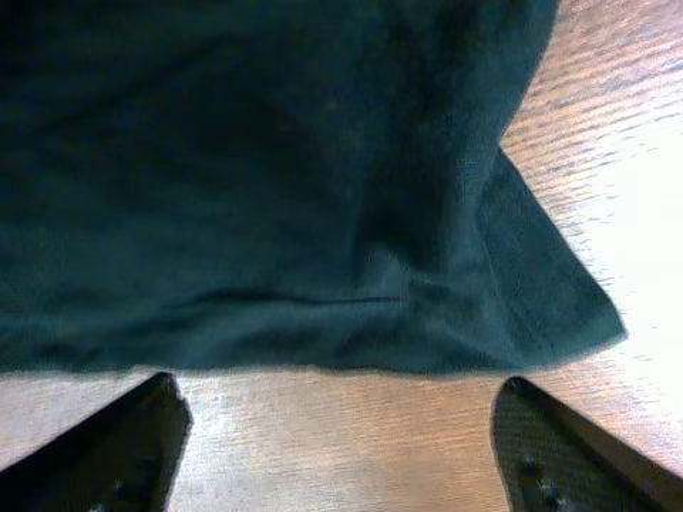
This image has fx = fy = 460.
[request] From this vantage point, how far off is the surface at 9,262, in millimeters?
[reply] Approximately 165 mm
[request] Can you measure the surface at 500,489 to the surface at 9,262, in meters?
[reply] Approximately 0.202 m
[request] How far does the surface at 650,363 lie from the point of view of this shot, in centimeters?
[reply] Approximately 14.3 cm
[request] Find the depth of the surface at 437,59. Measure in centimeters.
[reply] Approximately 11.4 cm
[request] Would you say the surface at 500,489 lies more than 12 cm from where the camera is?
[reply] Yes
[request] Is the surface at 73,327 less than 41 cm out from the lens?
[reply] Yes
